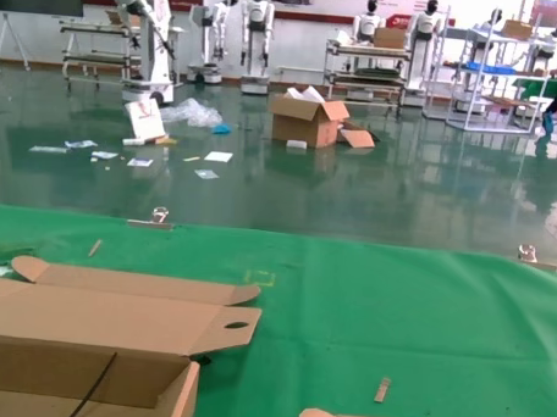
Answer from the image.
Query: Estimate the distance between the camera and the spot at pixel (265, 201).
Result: 298 centimeters
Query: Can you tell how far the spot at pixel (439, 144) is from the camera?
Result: 468 centimeters
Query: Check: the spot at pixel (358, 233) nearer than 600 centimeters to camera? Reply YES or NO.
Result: YES
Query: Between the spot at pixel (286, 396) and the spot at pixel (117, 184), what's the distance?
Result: 282 centimeters
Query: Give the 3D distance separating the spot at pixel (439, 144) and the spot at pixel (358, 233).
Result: 238 centimeters
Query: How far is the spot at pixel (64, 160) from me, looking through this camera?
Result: 335 centimeters
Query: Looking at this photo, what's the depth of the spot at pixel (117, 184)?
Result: 302 centimeters
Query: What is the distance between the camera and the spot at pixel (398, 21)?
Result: 576 centimeters
